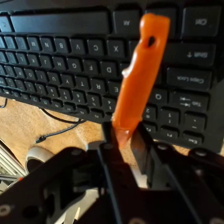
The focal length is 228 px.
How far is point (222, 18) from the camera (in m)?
0.126
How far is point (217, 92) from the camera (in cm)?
15.4
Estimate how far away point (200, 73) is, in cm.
15.0
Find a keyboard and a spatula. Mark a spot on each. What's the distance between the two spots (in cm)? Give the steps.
Keyboard: pixel (66, 66), depth ≈ 22.3 cm
Spatula: pixel (140, 75), depth ≈ 12.5 cm
Difference across the image ≈ 5.3 cm
Depth difference = 22.3 − 12.5 = 9.8 cm
Distance = √(difference across the image² + depth difference²) = √(5.3² + 9.8²) = 11.1 cm
